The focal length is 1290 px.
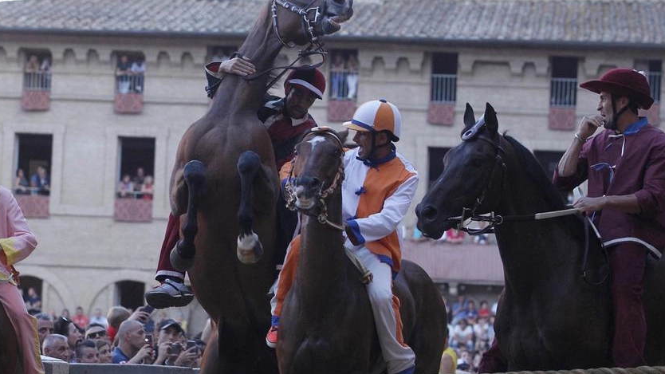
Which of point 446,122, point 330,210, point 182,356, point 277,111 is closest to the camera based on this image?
point 330,210

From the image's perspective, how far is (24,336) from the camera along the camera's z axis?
28.0 feet

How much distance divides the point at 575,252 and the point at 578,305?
1.08 feet

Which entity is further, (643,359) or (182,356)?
(182,356)

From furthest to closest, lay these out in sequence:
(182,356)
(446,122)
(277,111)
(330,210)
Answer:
1. (446,122)
2. (182,356)
3. (277,111)
4. (330,210)

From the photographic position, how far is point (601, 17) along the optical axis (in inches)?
1441

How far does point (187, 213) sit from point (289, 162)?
841 mm

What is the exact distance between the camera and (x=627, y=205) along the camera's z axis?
742cm

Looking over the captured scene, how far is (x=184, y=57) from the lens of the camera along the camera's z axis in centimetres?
3631

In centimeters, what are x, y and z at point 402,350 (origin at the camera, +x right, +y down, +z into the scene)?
(41, 97, 768)

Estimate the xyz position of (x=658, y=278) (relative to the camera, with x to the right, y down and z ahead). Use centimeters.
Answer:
(195, 55, 773)

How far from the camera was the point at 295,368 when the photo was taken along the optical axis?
7.28m

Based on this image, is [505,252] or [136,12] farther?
[136,12]

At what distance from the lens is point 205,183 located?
8.15 metres

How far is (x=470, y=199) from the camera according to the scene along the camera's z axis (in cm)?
727

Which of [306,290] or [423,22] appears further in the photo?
[423,22]

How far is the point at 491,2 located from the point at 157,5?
9929mm

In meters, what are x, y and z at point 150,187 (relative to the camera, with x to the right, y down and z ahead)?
(-5.12, 0.00, 36.39)

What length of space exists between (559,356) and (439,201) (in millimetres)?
1123

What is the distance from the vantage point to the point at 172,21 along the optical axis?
36496 mm

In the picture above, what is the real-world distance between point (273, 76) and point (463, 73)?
27.3 metres

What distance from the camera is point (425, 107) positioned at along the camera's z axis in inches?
1412

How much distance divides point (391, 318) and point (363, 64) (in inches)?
1114
